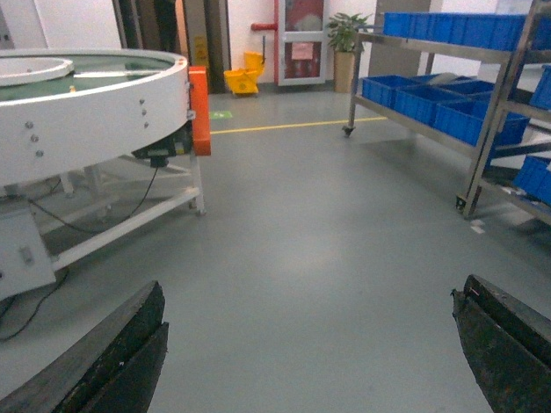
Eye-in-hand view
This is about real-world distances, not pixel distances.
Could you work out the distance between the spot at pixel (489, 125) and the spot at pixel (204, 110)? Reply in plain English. 146 cm
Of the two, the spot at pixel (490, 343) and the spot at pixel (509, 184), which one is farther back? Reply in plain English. I think the spot at pixel (509, 184).
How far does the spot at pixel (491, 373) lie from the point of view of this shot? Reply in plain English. The depth is 9 cm.
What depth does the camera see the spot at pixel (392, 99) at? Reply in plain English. 268 cm from the camera.
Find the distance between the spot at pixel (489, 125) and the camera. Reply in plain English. 182 cm, roughly.
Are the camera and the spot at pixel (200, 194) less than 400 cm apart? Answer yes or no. Yes
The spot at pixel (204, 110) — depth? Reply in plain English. Looks like 173 cm.
